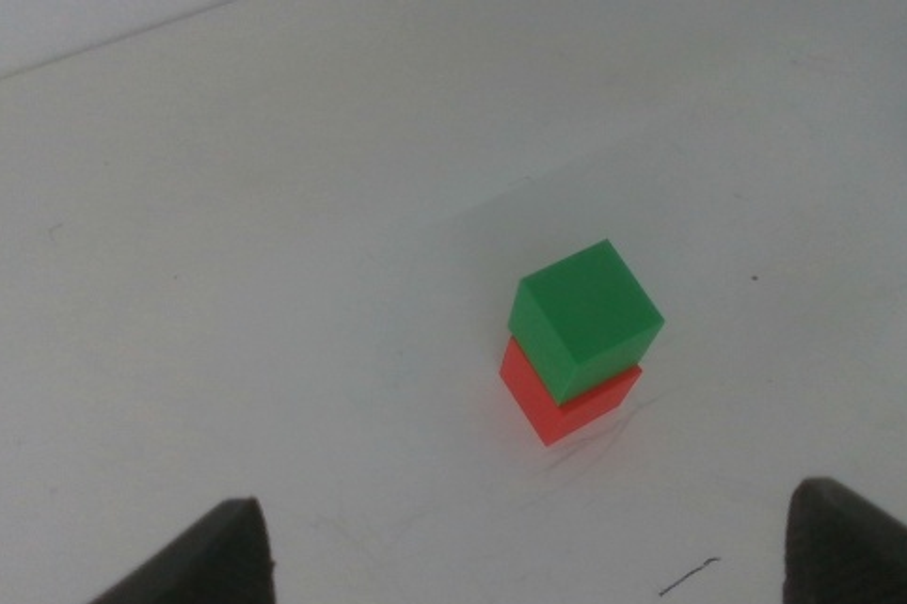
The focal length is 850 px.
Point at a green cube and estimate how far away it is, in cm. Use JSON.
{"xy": [586, 322], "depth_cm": 37.9}
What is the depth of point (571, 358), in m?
0.38
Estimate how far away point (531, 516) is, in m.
0.45
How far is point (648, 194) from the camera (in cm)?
56.3
